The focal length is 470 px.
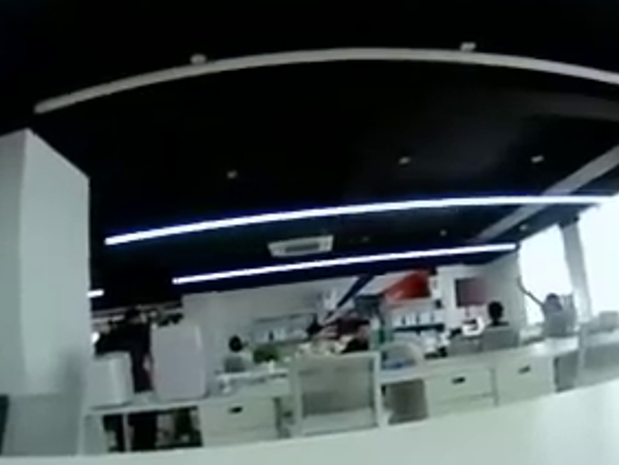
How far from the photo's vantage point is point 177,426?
139.49 inches

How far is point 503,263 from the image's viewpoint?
594.1cm

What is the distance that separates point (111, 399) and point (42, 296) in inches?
37.22

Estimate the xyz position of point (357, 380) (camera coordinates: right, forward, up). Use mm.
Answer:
(253, 2327, -765)

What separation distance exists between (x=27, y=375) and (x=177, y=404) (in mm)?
1030

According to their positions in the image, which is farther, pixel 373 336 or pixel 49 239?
pixel 373 336

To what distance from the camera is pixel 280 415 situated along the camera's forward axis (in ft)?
7.502

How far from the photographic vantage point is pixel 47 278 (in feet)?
9.523

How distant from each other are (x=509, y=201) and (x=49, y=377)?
18.033 feet

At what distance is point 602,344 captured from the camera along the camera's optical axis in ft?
8.483

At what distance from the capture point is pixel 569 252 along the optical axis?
5.842m

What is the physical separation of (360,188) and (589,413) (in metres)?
4.510

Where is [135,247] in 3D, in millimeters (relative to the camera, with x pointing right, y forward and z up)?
(-2125, 5430, -125)

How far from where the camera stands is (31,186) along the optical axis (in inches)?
112.87

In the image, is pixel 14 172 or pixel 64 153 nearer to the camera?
pixel 14 172

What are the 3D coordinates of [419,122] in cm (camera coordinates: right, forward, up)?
(96.0, 400.7, 101.0)

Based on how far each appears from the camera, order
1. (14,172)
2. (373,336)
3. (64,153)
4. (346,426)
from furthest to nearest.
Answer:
(373,336) → (64,153) → (14,172) → (346,426)

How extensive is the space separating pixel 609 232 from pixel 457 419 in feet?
19.066

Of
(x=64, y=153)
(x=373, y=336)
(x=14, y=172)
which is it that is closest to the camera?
(x=14, y=172)

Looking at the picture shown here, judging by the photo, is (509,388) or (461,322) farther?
(461,322)

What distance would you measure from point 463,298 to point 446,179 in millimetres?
1540

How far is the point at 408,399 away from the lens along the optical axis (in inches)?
104.41

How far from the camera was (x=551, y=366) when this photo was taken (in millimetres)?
2480
